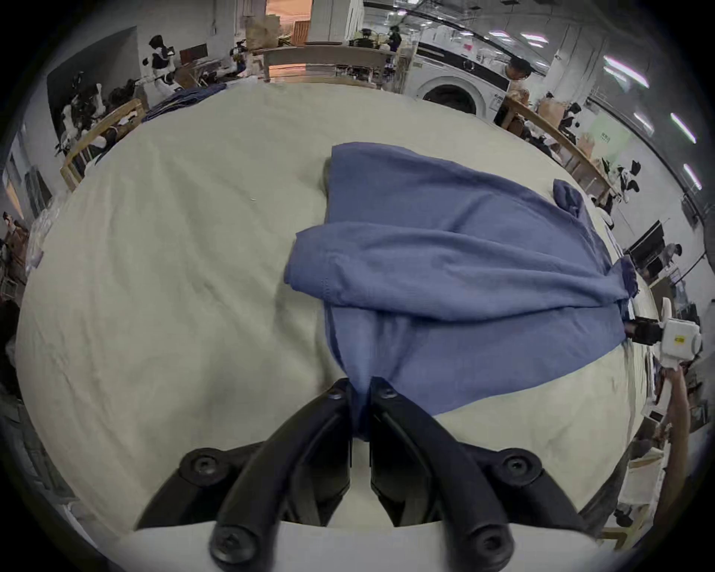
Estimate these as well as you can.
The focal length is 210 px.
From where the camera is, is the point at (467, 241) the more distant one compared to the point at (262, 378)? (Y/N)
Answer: Y
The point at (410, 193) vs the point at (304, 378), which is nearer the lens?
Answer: the point at (304, 378)
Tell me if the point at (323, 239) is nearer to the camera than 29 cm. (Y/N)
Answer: Y
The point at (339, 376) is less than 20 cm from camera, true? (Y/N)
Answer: Y
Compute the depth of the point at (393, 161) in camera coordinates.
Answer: roughly 21.7 cm
